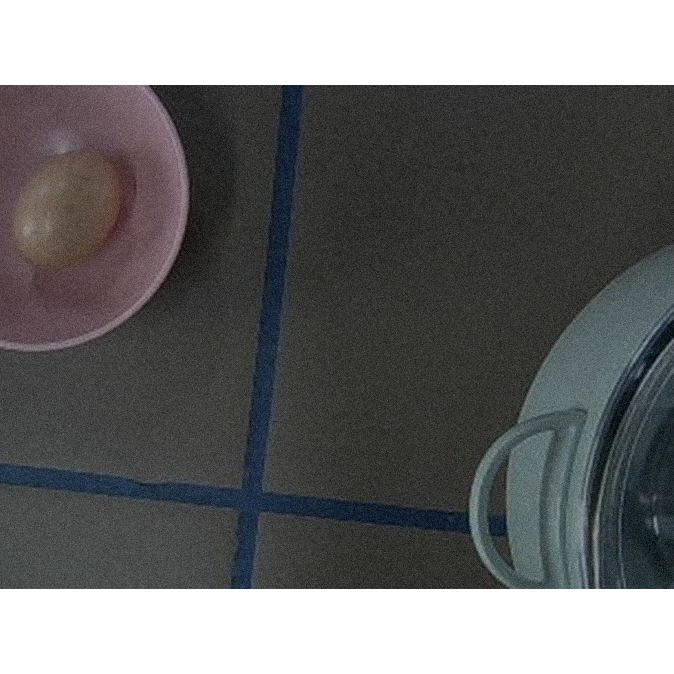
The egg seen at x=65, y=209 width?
1.7 inches
